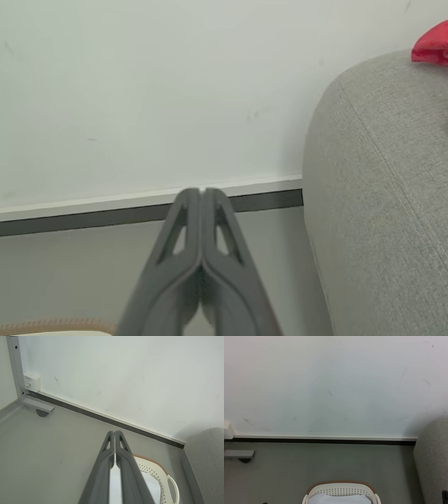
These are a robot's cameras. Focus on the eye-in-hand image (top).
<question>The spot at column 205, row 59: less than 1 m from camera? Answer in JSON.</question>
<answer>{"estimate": true}</answer>
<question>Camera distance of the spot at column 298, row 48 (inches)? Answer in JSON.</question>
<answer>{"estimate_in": 24.1}</answer>
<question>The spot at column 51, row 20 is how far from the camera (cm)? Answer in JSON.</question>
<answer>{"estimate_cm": 58.2}</answer>
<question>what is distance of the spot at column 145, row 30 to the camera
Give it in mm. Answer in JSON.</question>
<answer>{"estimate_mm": 593}</answer>
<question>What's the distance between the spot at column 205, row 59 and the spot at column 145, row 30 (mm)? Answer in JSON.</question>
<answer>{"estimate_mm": 97}</answer>
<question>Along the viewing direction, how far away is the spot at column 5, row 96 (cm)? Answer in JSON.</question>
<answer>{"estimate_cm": 64.5}</answer>
